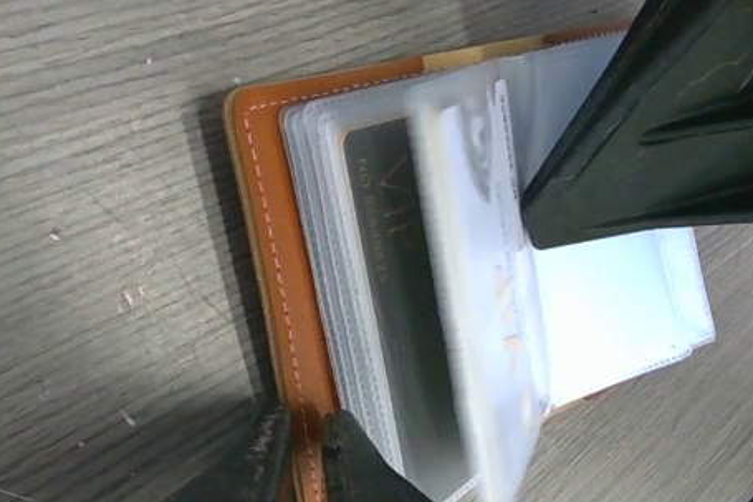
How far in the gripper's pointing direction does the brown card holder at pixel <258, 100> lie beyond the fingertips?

Approx. 37 mm

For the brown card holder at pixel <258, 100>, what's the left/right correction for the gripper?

Left: 8 mm

